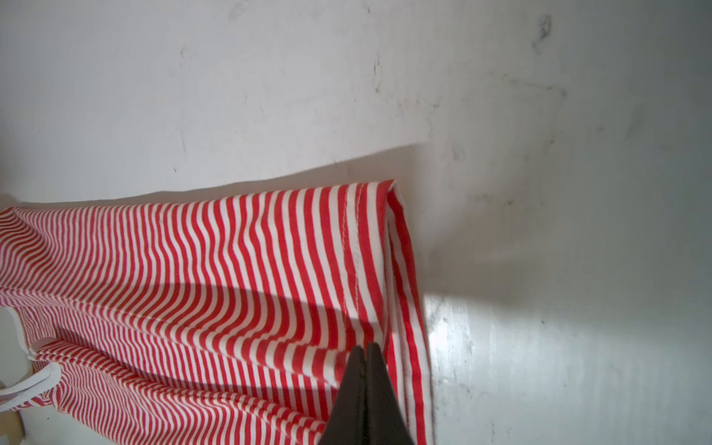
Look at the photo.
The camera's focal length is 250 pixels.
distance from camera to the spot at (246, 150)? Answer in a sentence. The spot at (246, 150) sits 13.6 cm from the camera.
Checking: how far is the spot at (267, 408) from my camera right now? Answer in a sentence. Along the camera's viewing axis, the spot at (267, 408) is 15.3 cm out.
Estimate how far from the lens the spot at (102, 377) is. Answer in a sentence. From the lens, the spot at (102, 377) is about 22.1 cm away.
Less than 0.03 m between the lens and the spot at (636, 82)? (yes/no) No.
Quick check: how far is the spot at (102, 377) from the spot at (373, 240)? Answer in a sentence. The estimated distance from the spot at (373, 240) to the spot at (102, 377) is 29.0 cm.
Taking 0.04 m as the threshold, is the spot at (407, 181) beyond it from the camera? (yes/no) Yes.
